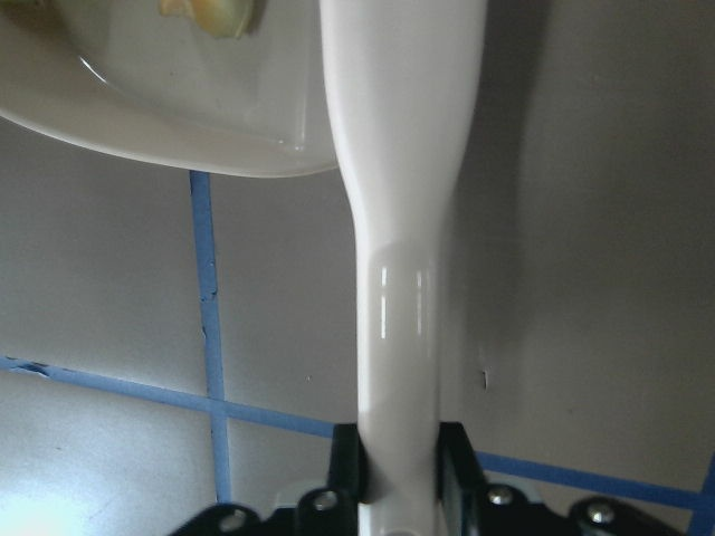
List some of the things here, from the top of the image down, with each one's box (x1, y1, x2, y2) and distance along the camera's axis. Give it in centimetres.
- white plate: [0, 0, 336, 176]; 22.1 cm
- blue tape: [190, 171, 231, 502]; 23.2 cm
- blue tape: [0, 356, 213, 412]; 28.1 cm
- blue tape: [226, 402, 333, 438]; 27.0 cm
- blue tape: [477, 452, 715, 511]; 23.1 cm

